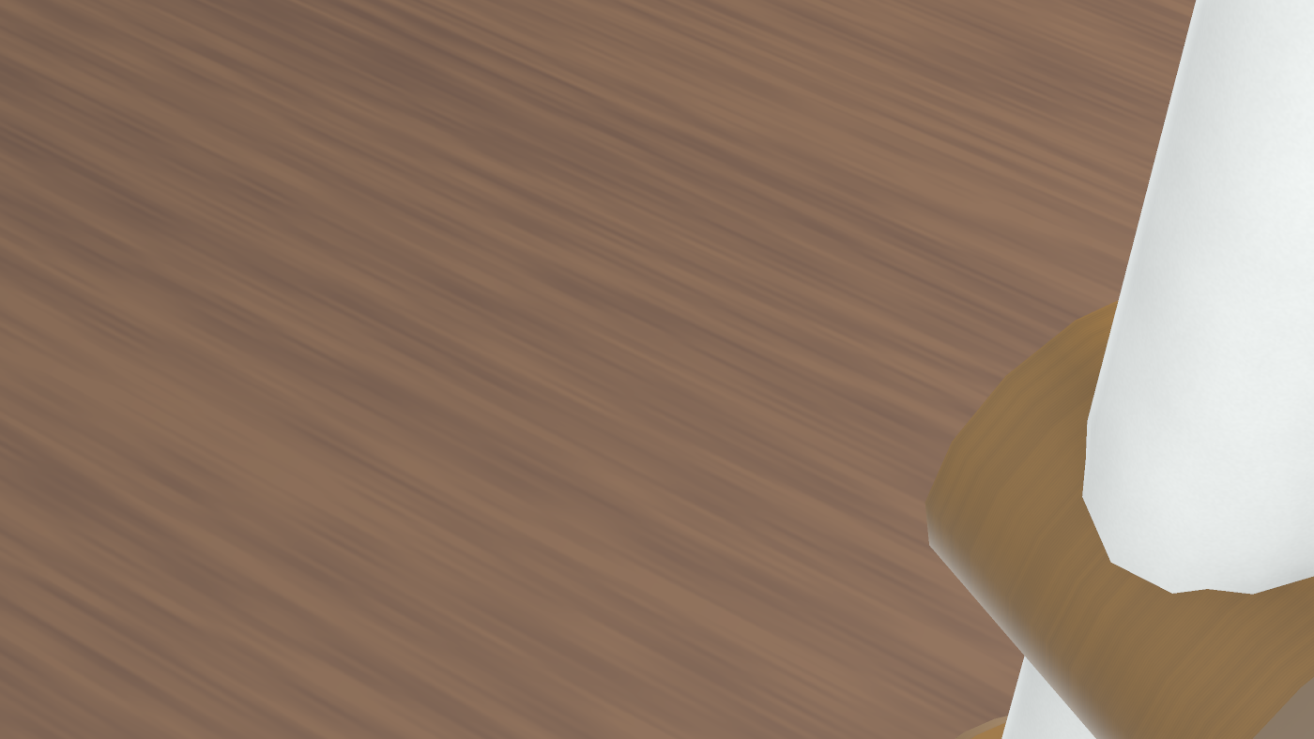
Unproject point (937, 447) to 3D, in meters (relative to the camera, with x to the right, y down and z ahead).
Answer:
(0.082, 0.023, 0.663)

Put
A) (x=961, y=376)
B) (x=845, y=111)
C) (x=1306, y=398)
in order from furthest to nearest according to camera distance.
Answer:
(x=845, y=111), (x=961, y=376), (x=1306, y=398)

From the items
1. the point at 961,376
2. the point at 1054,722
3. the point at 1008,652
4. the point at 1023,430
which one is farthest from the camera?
the point at 961,376

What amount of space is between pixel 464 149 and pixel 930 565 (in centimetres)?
21.7

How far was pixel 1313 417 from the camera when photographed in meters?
0.360

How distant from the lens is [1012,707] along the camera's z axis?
49.0 centimetres

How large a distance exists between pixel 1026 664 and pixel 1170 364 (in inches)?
4.81

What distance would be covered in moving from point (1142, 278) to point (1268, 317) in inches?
1.14

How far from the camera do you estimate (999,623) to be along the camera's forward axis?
44.7 centimetres

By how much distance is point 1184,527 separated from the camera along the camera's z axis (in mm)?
391

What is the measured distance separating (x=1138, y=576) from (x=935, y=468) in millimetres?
250

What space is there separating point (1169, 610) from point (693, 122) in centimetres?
38.0

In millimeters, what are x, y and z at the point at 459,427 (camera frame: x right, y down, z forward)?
(-58, 17, 662)

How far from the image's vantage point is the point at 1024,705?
471 millimetres

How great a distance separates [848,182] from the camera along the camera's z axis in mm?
736

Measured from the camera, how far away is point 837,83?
30.22 inches

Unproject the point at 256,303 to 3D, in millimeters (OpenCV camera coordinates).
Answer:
(-123, -20, 692)

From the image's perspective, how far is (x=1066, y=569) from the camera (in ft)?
1.370

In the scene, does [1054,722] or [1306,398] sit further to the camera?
[1054,722]

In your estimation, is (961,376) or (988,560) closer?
(988,560)

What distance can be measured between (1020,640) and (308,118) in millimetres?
383

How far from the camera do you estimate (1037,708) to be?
463 mm
